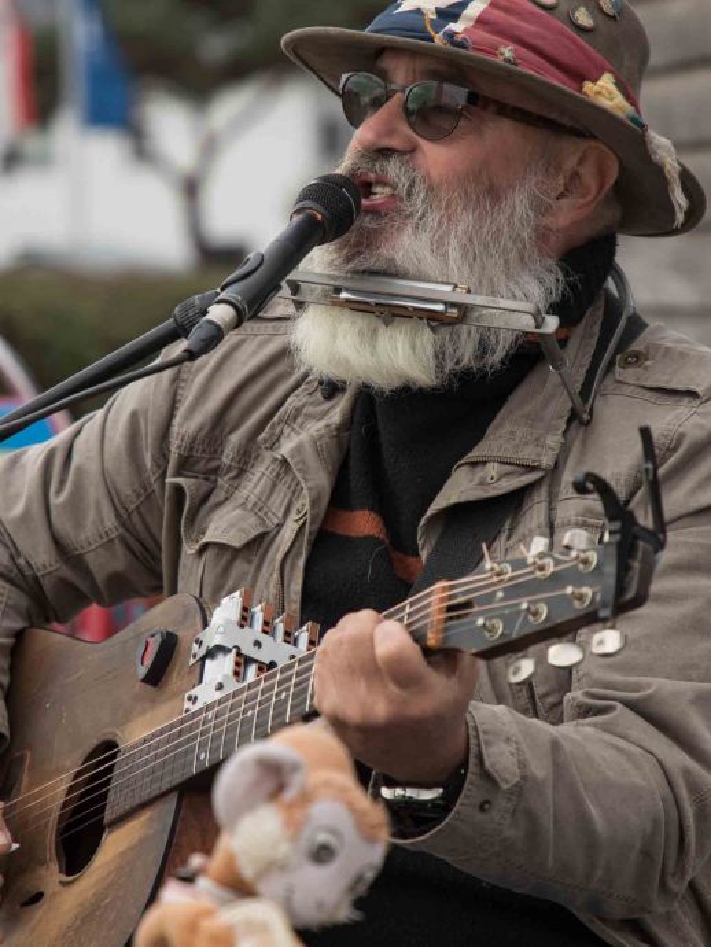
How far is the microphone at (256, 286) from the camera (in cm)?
440.2
